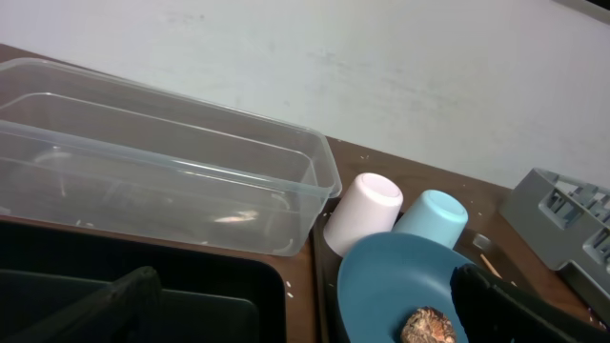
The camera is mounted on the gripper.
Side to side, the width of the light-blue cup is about 6 cm.
